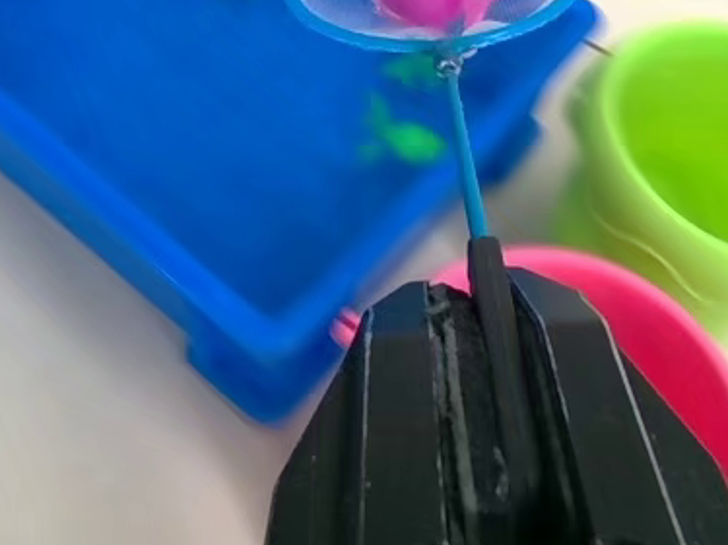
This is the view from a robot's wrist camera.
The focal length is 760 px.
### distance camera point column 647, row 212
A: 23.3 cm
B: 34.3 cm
A

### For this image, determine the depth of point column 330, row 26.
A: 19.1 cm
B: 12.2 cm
A

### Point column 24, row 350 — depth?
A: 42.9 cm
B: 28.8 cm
B

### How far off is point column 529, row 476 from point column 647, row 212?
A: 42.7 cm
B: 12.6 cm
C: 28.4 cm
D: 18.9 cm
D

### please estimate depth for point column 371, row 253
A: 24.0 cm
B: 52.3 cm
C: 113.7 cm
A

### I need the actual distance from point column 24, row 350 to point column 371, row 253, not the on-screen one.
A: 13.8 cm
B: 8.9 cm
A

